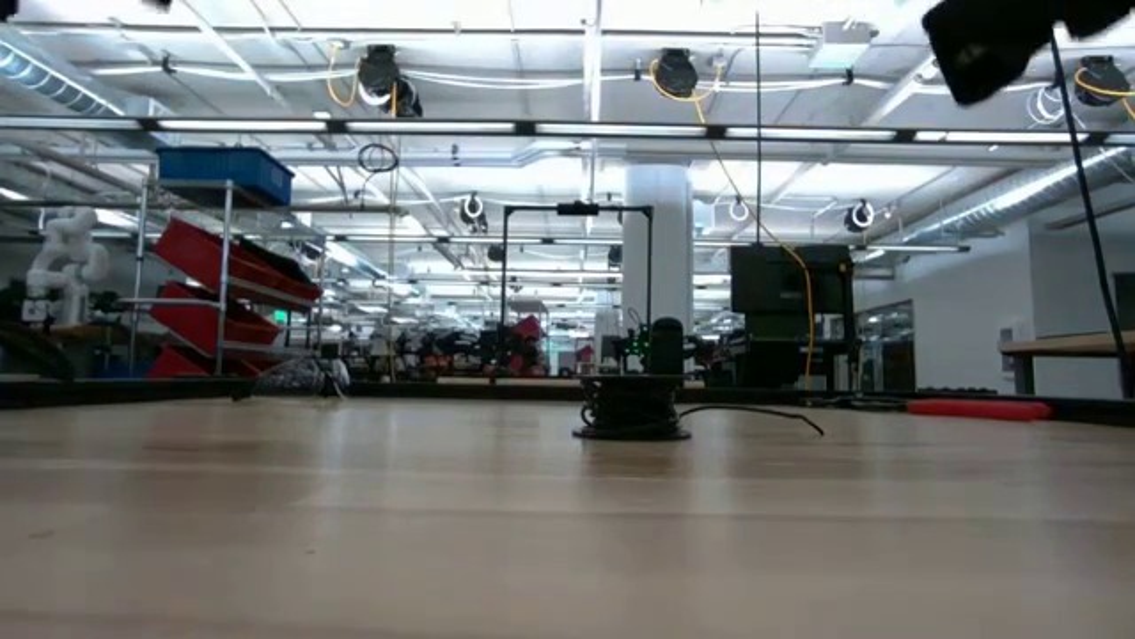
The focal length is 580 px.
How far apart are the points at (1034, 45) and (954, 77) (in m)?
0.072
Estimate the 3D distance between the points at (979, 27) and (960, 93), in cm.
9.9
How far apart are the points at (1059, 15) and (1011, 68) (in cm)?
6.8
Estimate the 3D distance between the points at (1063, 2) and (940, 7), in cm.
5.5
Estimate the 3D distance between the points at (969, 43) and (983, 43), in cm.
1.2
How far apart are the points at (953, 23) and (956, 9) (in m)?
0.008
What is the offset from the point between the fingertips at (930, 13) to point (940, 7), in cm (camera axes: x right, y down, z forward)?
0.3, 0.0, -0.5
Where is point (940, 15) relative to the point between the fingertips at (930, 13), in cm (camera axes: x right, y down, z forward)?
0.3, 0.3, -0.5
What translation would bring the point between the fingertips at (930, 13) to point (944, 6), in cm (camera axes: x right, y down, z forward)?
0.4, -0.1, -0.5
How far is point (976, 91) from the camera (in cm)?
38.5
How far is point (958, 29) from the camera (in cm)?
31.5
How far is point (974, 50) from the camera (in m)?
0.383
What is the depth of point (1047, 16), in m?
0.303
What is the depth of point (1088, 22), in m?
0.325
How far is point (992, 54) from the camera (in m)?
0.384
